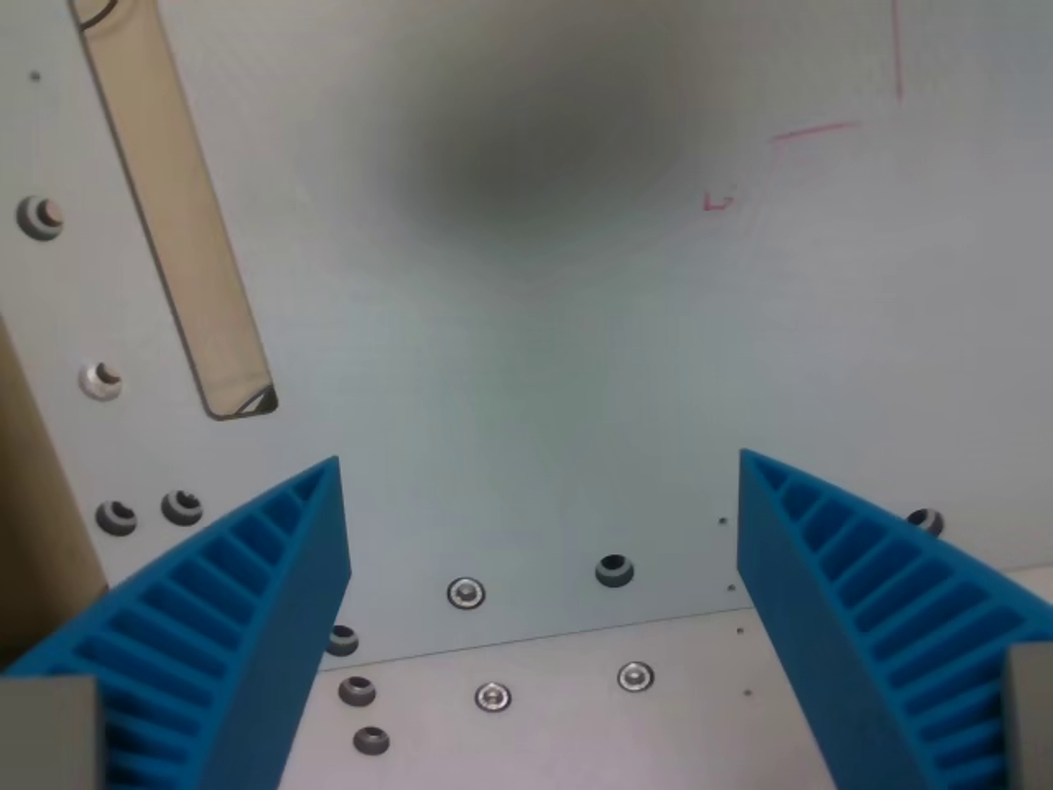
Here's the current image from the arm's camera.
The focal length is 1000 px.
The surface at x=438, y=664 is 0 millimetres above the table.
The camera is 400 millimetres above the table.
